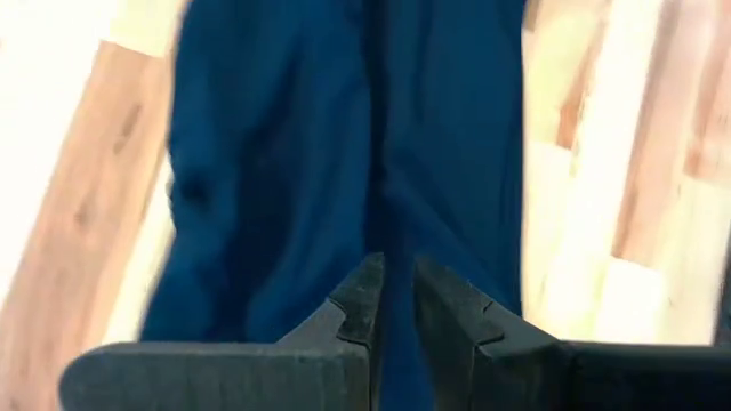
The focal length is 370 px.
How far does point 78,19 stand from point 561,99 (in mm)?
269

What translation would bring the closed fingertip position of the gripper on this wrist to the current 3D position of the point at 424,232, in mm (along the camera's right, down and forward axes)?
(21, -6, 96)

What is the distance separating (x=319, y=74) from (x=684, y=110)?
25.5 centimetres

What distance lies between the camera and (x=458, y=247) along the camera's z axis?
0.686 feet

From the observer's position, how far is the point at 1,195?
0.166 m

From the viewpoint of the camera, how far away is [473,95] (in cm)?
21.5

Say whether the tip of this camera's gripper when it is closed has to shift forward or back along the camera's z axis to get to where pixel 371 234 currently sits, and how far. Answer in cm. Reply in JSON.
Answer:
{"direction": "forward", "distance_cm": 9.1}

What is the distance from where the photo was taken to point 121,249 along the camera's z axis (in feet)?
0.577

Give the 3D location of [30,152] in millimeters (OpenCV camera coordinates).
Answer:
(-156, -26, 169)

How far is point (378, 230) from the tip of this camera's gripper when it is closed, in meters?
0.092

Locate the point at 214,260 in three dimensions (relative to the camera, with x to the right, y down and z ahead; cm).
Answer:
(-7.6, 2.5, 18.1)

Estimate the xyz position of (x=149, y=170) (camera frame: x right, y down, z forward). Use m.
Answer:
(-0.107, -0.019, 0.180)

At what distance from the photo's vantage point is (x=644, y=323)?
0.794 ft

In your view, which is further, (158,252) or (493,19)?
(493,19)

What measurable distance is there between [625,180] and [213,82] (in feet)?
0.849

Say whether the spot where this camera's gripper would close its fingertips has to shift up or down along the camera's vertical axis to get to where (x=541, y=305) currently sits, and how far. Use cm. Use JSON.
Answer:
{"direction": "down", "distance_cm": 4.0}

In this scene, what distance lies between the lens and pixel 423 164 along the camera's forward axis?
0.686ft

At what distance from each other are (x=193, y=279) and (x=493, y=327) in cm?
15.7

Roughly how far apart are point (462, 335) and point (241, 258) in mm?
144

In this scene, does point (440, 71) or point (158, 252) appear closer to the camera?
point (158, 252)

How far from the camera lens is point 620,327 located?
9.36 inches

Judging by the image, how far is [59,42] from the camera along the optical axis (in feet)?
0.568

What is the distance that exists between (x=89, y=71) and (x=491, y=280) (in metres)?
0.235

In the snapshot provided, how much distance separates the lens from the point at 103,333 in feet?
0.568
